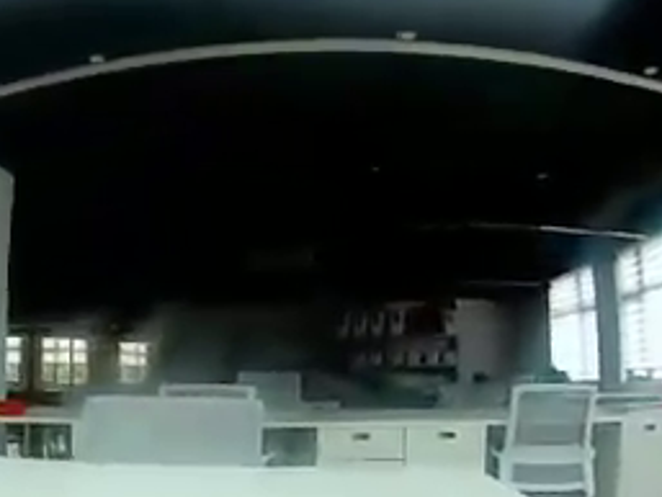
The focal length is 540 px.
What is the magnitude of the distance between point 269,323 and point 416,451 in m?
2.156

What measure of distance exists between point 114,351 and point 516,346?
3.371 m

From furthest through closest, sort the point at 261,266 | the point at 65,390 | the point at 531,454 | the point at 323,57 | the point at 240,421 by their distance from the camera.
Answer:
the point at 261,266, the point at 65,390, the point at 323,57, the point at 531,454, the point at 240,421

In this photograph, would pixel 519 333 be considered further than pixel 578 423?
Yes

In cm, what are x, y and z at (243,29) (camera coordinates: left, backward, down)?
(40.4, -281.8, -122.0)

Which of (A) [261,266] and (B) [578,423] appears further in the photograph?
(A) [261,266]

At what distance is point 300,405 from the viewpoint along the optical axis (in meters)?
3.427

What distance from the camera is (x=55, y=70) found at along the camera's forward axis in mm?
2780

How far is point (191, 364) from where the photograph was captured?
13.297 feet

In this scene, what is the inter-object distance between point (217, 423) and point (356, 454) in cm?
132.2

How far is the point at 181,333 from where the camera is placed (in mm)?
4108

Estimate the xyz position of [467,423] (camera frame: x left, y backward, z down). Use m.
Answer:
(-0.658, -2.379, 0.761)

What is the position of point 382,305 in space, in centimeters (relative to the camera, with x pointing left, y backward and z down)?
(-42.2, -443.0, 44.6)

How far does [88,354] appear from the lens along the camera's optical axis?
3873 mm

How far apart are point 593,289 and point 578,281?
187mm

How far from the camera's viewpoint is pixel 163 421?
3.754 ft

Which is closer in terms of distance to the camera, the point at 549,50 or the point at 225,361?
the point at 549,50

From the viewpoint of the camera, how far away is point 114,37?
2719 millimetres

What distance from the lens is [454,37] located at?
114.75 inches

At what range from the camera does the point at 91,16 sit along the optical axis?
8.310 ft

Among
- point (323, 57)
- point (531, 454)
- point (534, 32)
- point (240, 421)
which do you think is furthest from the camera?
point (323, 57)

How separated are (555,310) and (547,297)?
0.133 meters

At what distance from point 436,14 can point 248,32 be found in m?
1.018
